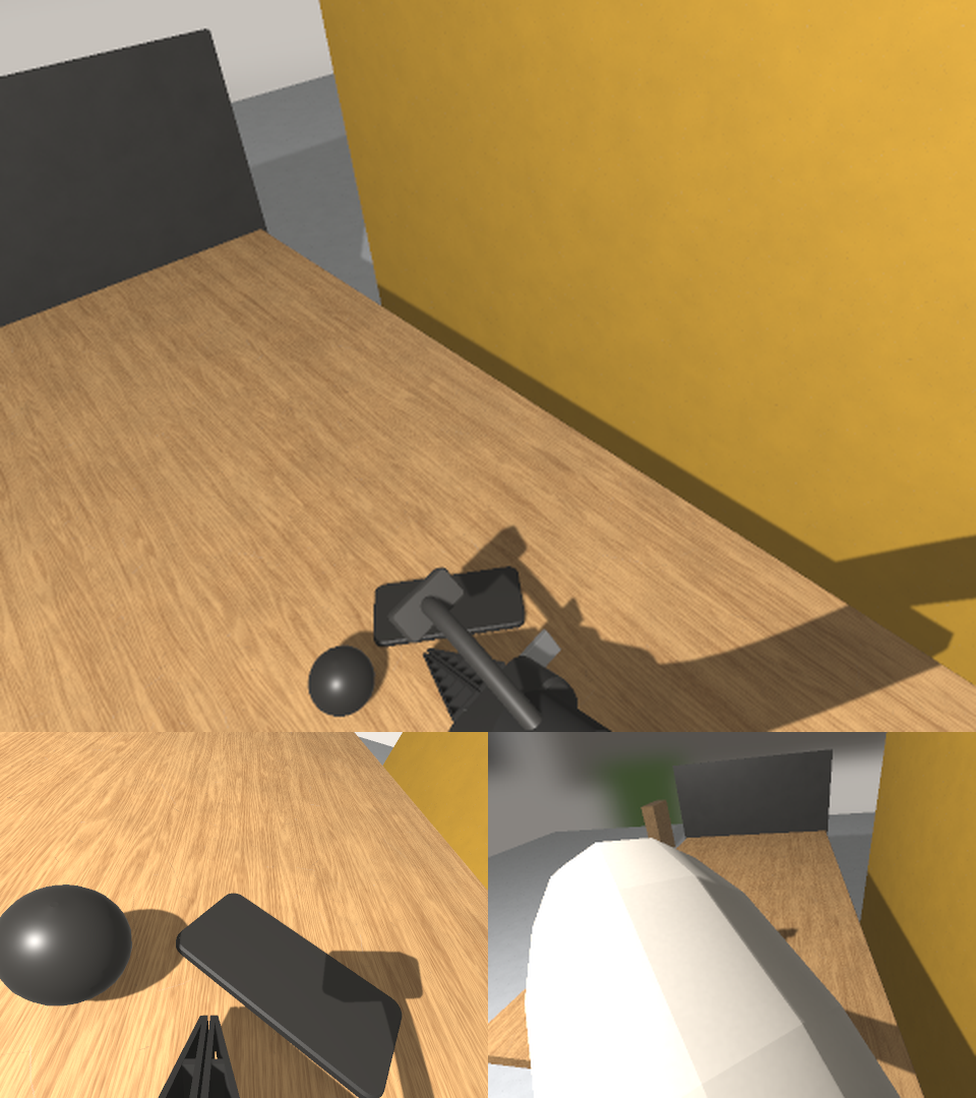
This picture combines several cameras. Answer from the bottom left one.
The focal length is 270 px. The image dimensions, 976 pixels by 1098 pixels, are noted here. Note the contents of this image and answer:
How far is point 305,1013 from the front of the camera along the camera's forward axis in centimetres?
16.1

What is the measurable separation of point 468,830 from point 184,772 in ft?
2.165

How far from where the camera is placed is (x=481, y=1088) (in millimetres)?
168

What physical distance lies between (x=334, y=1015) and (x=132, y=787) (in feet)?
0.954

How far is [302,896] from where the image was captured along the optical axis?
0.243 m

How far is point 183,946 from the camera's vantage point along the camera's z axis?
16.8 cm

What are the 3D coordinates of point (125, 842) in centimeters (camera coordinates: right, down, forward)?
(-10.1, -6.2, 23.0)

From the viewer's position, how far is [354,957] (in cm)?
21.0

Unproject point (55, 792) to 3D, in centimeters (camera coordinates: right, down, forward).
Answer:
(-17.7, -11.5, 25.0)

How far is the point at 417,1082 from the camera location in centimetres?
16.0

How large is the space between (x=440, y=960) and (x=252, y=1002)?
0.580ft

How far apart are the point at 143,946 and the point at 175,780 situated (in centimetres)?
23.8

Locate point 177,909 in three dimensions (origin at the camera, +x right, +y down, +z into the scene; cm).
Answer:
(-4.9, -0.4, 19.7)

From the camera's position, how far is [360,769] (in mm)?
538

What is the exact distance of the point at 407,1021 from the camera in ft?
0.608

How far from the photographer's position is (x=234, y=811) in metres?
0.310

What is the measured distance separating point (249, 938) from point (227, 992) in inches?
1.56

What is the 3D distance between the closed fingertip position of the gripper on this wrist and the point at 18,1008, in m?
0.094

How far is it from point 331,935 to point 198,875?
118mm
